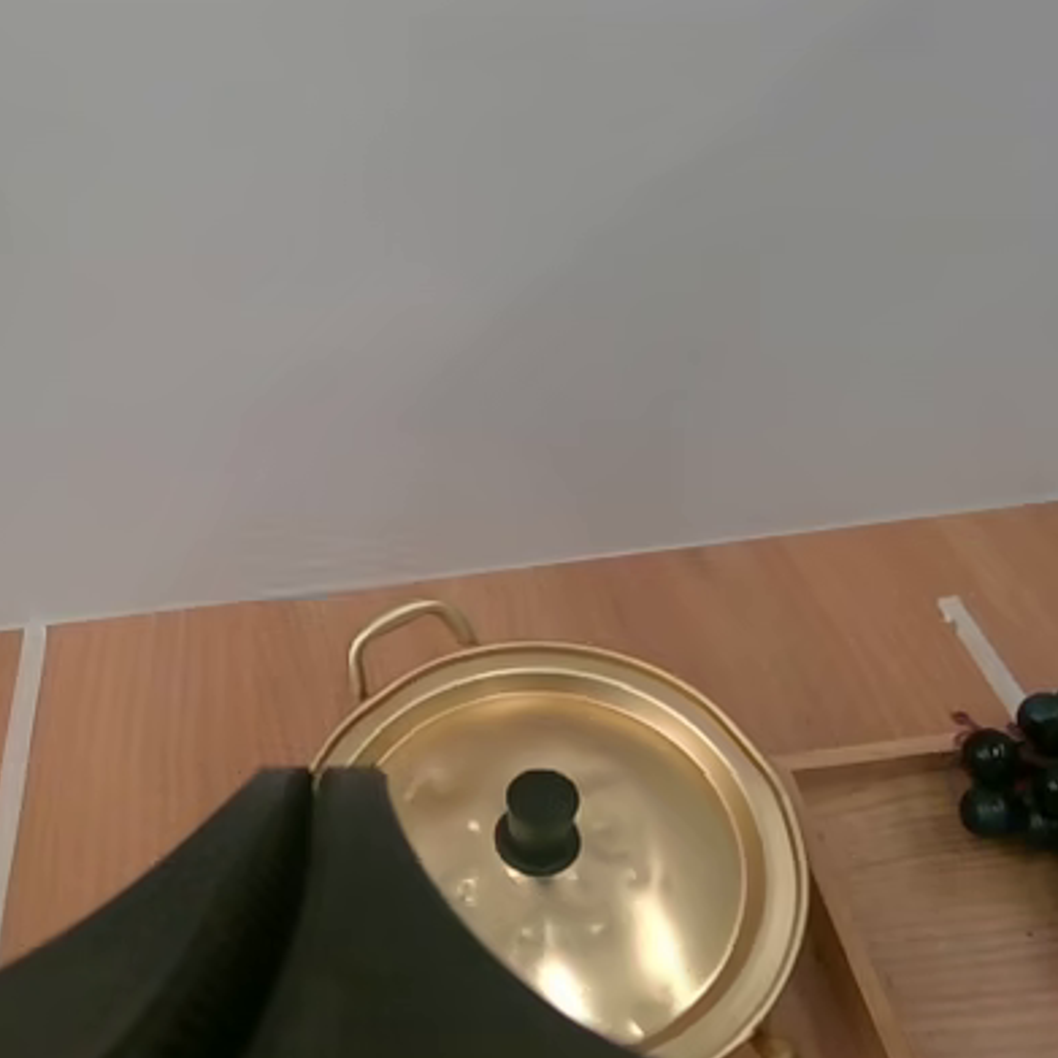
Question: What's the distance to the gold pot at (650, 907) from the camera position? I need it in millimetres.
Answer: Maybe 329 mm.

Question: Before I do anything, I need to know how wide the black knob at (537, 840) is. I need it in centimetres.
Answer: It measures about 2.4 cm.

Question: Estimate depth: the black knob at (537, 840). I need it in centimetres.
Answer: 32.6 cm.

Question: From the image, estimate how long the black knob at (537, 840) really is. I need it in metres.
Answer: 0.034 m or so.

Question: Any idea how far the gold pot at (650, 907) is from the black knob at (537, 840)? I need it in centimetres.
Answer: Roughly 4.2 cm.

